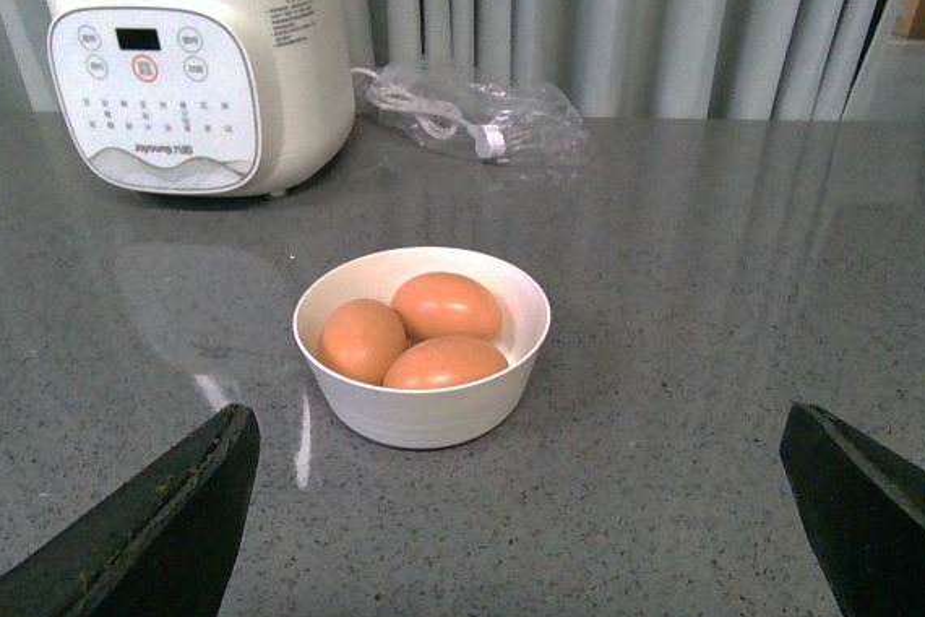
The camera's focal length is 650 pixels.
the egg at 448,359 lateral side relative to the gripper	left
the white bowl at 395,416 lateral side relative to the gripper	left
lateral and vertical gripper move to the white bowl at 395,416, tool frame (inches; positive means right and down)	[-1.3, 4.4]
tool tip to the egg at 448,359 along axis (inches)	5.7
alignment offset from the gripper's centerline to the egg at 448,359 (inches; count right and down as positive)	[-0.4, 3.9]
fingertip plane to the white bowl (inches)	4.9
